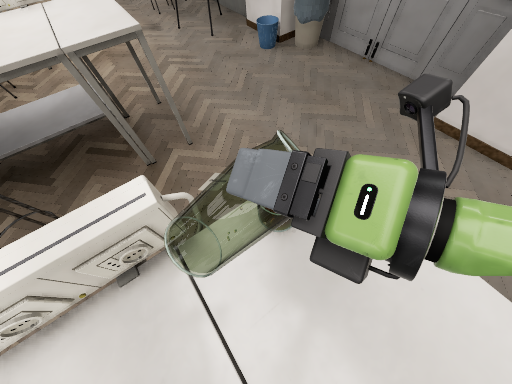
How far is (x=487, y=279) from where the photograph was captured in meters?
1.149

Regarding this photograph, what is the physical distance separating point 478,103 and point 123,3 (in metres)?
5.791

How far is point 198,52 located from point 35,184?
93.84 inches

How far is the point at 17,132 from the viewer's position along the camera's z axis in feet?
5.215

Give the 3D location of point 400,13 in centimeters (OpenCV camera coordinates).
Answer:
(141.6, -174.9, 195.0)

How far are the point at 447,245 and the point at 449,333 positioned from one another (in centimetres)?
37.4

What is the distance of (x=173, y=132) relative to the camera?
193.1cm

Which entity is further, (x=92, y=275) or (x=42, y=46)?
(x=42, y=46)

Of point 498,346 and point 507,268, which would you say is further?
point 498,346

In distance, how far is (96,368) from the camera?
328 mm

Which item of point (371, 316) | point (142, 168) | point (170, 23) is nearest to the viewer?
point (371, 316)

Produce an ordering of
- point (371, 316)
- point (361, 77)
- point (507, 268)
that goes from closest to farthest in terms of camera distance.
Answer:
1. point (507, 268)
2. point (371, 316)
3. point (361, 77)

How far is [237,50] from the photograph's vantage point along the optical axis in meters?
2.700

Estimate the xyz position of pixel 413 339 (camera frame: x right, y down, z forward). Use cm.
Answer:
(25.7, 24.1, 32.5)

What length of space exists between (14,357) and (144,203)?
14.17 inches

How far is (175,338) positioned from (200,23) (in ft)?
13.846

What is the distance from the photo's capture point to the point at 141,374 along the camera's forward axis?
1.052ft

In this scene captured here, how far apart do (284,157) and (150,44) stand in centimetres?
387.1

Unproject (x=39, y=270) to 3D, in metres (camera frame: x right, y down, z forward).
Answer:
(-0.292, 0.106, 0.268)

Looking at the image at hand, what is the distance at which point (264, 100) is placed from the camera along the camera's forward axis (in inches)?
83.09

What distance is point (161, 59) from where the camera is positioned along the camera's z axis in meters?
2.686

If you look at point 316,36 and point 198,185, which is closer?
point 198,185

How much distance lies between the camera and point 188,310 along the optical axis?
36.3cm
